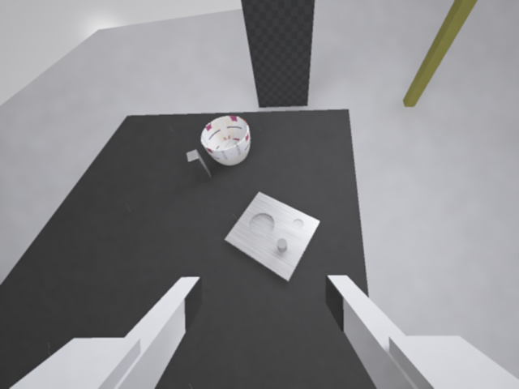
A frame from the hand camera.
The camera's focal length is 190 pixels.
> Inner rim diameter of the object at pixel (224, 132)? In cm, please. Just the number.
10.4
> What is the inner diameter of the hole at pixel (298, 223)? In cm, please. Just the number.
1.8
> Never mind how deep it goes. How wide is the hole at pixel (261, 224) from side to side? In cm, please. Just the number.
4.7
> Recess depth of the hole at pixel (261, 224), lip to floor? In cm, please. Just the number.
0.9
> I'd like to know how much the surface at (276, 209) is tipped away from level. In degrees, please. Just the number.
0
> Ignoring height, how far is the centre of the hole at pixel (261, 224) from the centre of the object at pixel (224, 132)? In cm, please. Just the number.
21.4
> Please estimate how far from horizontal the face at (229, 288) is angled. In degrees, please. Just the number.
0
